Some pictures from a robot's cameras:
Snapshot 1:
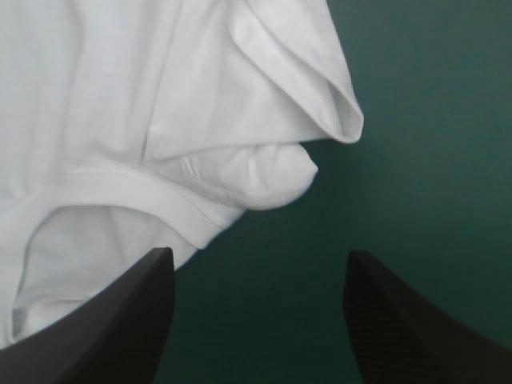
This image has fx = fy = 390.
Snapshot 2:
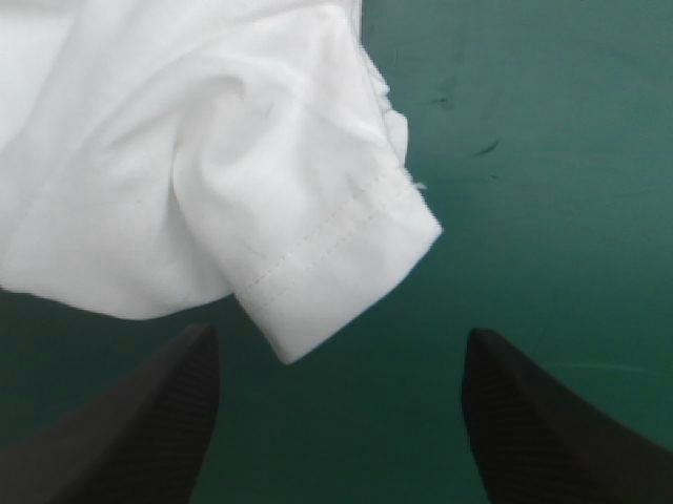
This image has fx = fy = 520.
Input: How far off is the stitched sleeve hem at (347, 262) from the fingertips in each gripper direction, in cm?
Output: Right by 0.2 cm, then up by 1.7 cm, then forward by 2.0 cm.
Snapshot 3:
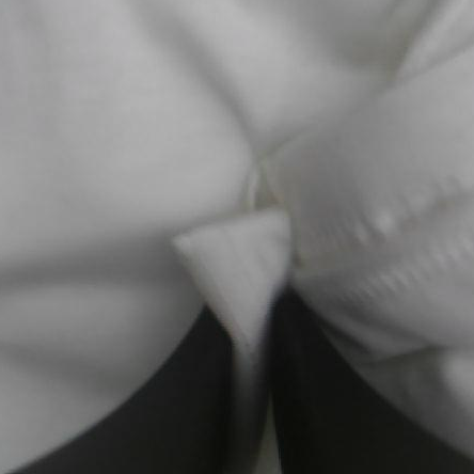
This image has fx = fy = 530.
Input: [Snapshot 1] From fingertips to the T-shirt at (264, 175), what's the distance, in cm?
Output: About 11.8 cm.
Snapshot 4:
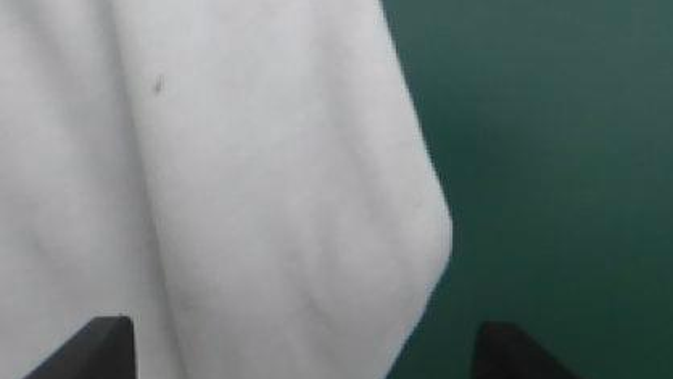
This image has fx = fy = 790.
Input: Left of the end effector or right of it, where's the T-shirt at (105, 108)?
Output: Left.
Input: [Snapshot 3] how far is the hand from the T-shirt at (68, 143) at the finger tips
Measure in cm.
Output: About 6.0 cm.
